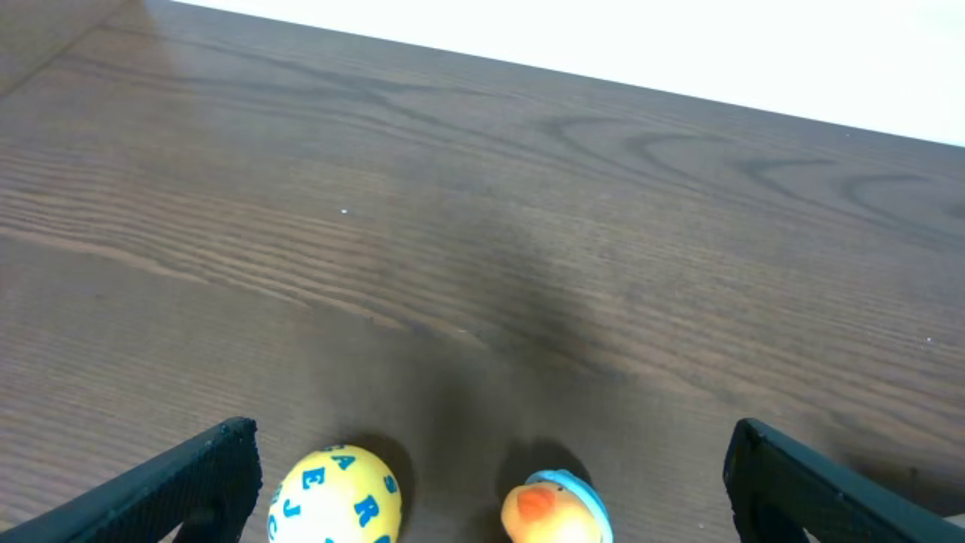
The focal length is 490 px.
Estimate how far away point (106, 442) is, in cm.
29.8
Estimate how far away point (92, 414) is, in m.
0.308
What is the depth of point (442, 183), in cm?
44.0
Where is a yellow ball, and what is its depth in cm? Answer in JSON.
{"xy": [336, 500], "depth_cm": 23.1}
